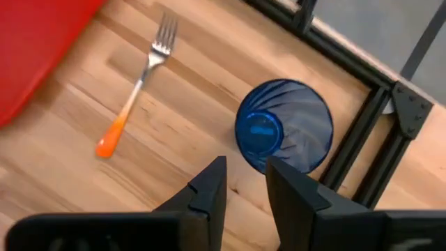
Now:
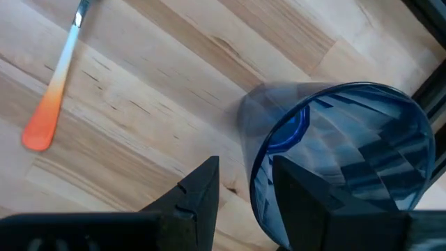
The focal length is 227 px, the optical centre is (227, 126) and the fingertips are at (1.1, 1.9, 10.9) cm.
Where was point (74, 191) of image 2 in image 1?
[121, 191]
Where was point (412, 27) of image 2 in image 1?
[342, 75]
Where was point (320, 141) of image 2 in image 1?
[293, 146]
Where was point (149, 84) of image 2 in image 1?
[179, 113]
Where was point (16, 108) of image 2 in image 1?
[95, 129]
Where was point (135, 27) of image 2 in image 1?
[173, 81]
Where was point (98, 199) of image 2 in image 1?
[137, 198]
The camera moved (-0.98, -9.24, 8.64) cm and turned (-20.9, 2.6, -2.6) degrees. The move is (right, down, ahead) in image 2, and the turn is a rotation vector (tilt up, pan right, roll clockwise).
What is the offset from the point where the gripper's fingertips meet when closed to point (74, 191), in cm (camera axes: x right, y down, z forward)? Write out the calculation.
In image 1: (121, 191)
Lens distortion: small
Without the rotation = (121, 191) rotated by (20.9, -2.6, 2.6) degrees = (111, 102)
Shift in y = 102 - 191 = -89 px
Pixels from centre = 102 - 126 = -24 px
Depth = (focal length * move down - pixels from centre * move ahead) / shift = (227 * (-9.24) - (-24) * 8.64) / (-89) = (-2097.48 - (-207.36)) / (-89) = -1890.12 / (-89) = 21.2 cm
Right of the camera ≈ -14.5 cm
Down from the camera ≈ 6.2 cm
From the fingertips = (right, down, depth) - fingertips = (-14.5, 6.2, 21.2) - (1.1, 1.9, 10.9) = (-15.6, 4.3, 10.3) cm
Would closing now pinch that exact spot? no
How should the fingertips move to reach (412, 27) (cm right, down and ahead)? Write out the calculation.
In image 1: (342, 75)
Lens distortion: small
Without the rotation = (342, 75) rotated by (20.9, -2.6, 2.6) degrees = (351, -16)
Shift in x = 351 - 412 = -61 px
Pixels from centre = 351 - 227 = 124 px
Depth = (focal length * move right - pixels from centre * move ahead) / shift = (227 * (-0.98) - 124 * 8.64) / (-61) = (-222.46 - 1071.36) / (-61) = -1293.82 / (-61) = 21.2 cm
Right of the camera ≈ 17.6 cm
Down from the camera ≈ -9.3 cm
From the fingertips = (right, down, depth) - fingertips = (17.6, -9.3, 21.2) - (1.1, 1.9, 10.9) = (16.5, -11.2, 10.3) cm
Would closing now pinch that exact spot? no
